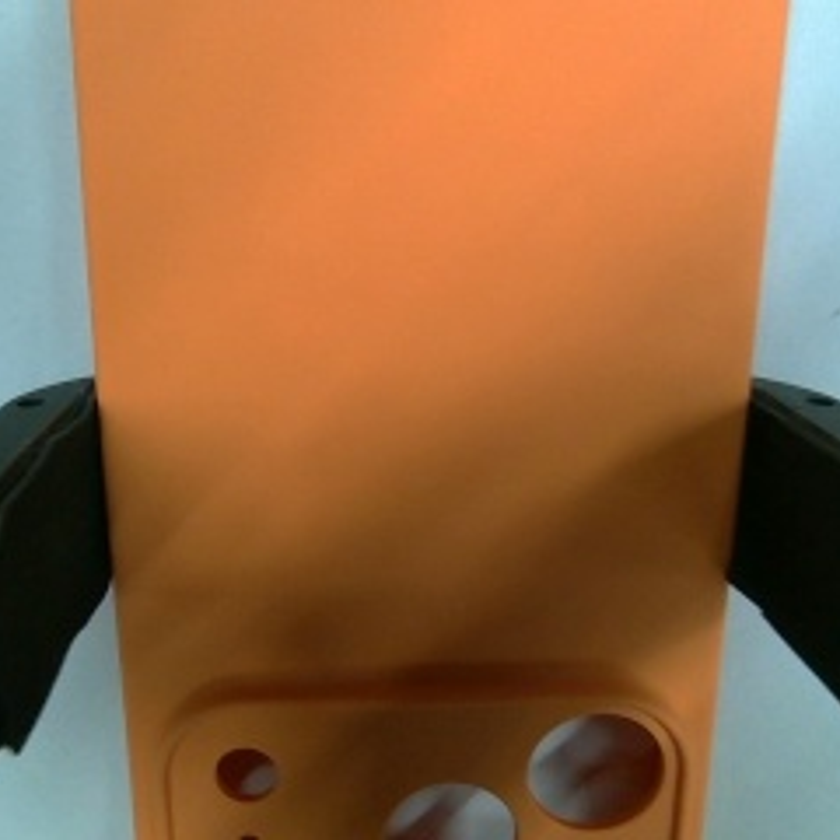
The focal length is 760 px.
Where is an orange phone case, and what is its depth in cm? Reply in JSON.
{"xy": [425, 197], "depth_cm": 7.6}
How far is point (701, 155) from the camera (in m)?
0.08
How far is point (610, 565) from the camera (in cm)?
8.5
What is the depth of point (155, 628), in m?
0.09
